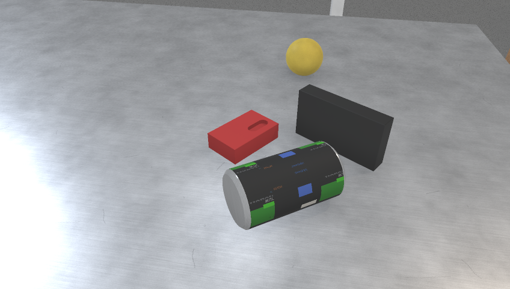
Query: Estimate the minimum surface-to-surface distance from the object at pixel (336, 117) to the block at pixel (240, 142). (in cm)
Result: 3
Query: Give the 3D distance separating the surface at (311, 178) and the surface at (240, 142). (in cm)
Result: 13
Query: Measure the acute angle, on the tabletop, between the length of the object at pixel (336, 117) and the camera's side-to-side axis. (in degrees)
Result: 43
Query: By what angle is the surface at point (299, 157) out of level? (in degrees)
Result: 3
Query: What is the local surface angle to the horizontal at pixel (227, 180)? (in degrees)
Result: 90
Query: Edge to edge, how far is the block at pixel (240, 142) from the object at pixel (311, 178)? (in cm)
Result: 6
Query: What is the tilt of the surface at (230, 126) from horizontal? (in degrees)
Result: 0
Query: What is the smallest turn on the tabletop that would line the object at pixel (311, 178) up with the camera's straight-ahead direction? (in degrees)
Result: 63
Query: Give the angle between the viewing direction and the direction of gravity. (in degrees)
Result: 53
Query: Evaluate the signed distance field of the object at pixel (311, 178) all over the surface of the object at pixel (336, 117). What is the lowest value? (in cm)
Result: 6
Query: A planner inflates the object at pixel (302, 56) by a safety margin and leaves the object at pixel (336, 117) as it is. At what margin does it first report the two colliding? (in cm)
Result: 14
